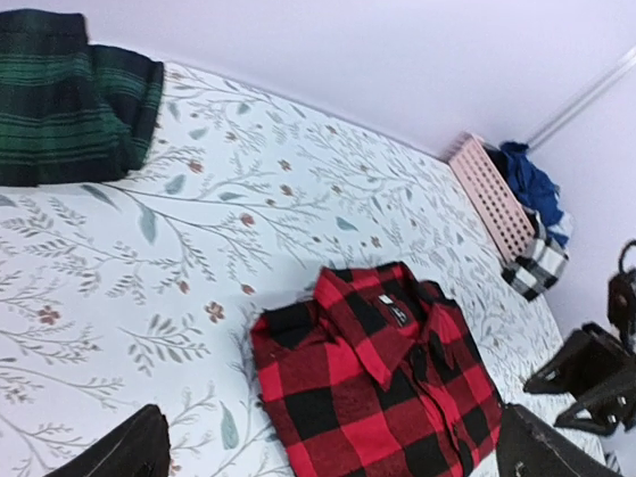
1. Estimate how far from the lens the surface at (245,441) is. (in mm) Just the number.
248
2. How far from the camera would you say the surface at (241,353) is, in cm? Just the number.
29
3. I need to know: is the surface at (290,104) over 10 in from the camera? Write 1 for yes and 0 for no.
1
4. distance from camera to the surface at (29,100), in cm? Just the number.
23
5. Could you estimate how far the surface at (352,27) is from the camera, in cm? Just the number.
48
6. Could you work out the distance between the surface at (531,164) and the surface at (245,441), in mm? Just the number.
802
